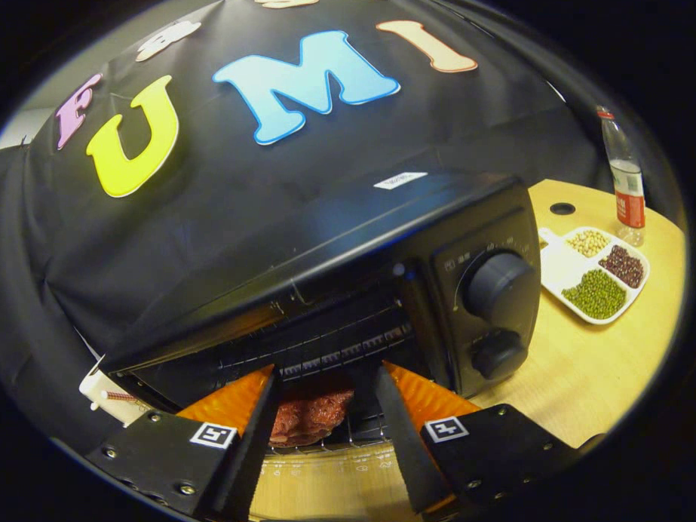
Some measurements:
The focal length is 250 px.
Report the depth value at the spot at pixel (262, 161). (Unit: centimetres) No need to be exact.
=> I'd say 41 cm.
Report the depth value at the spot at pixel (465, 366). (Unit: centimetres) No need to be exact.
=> I'd say 12 cm.
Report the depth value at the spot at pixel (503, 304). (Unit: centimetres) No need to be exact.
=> I'd say 9 cm.
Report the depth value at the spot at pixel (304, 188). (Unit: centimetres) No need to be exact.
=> I'd say 43 cm.
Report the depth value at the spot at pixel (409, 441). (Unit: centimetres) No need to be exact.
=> I'd say 6 cm.
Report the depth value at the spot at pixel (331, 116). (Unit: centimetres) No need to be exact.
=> I'd say 39 cm.
